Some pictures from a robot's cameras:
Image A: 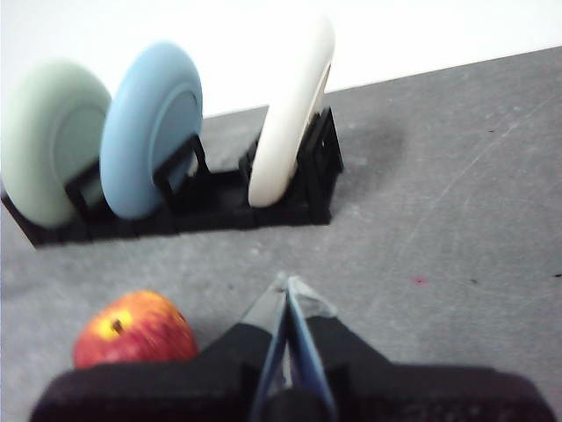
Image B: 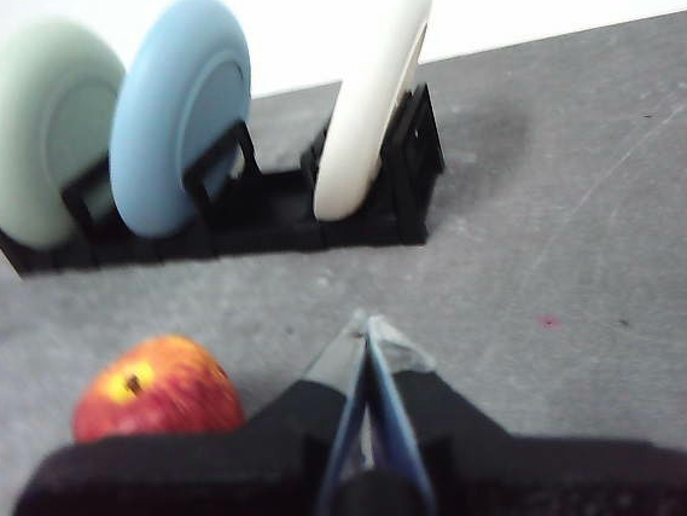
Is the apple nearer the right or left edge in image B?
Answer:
Left
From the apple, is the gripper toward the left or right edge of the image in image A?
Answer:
Right
